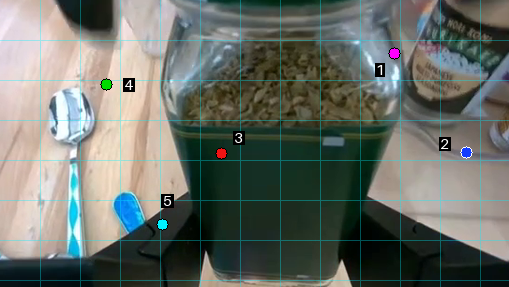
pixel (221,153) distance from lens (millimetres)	61
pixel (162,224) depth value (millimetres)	72
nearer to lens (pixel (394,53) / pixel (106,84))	pixel (394,53)
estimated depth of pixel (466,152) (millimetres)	235
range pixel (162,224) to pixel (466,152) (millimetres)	244
